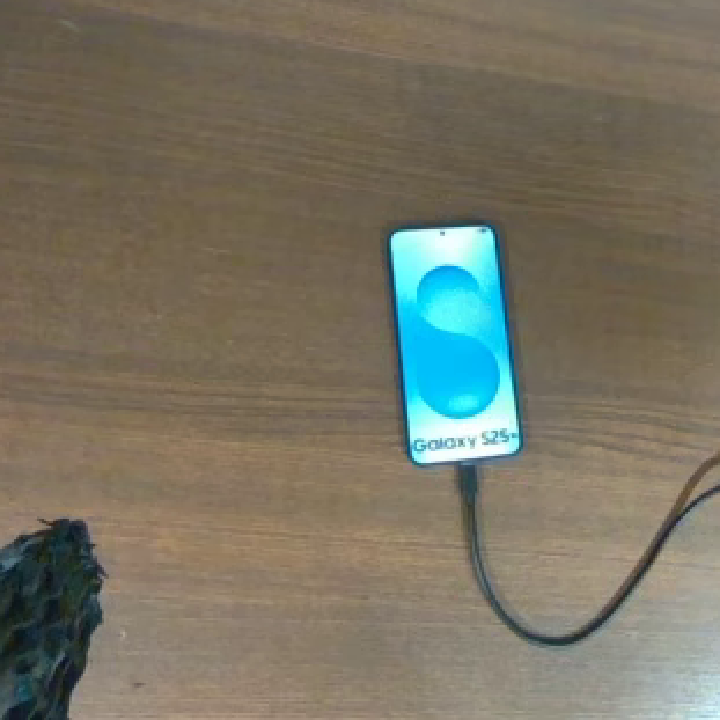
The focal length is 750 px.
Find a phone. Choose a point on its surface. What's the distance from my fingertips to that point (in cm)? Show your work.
Where the fingertips would meet: at (447, 579), depth ≈ 9.5 cm
Phone: at (457, 355), depth ≈ 50.1 cm
Forward = object depth - fingertip depth = 50.1 - 9.5 = 40.6 cm
Right of the fingertips ≈ 0.2 cm
Down from the fingertips ≈ -0.6 cm
Total distance = √(forward² + right² + down²) = √(40.6² + 0.2² + (-0.6)²) = 40.6 cm
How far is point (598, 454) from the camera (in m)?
0.513
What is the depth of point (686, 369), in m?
0.537
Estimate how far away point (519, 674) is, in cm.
47.4
